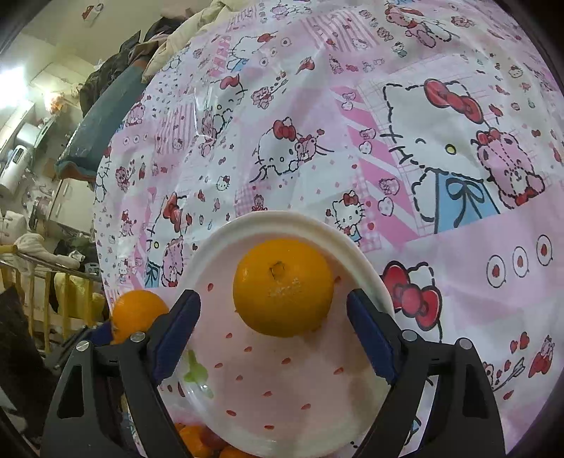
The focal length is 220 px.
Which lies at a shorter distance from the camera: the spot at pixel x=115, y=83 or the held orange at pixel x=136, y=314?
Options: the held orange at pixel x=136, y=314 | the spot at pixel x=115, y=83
the held orange at pixel x=136, y=314
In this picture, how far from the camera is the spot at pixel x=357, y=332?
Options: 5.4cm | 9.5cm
9.5cm
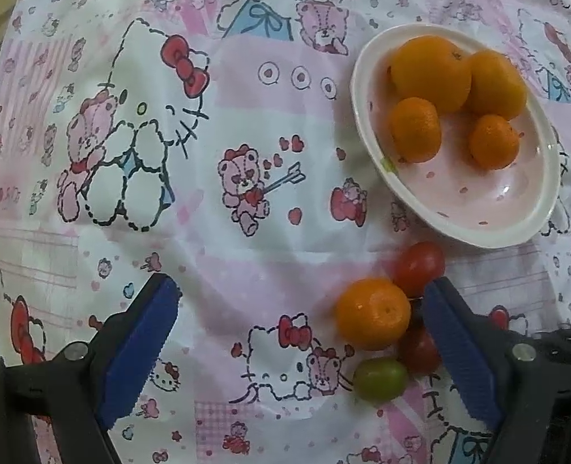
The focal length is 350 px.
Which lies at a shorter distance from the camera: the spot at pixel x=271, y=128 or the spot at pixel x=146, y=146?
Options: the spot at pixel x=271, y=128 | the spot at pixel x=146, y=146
the spot at pixel x=146, y=146
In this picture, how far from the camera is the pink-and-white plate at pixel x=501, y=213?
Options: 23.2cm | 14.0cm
23.2cm
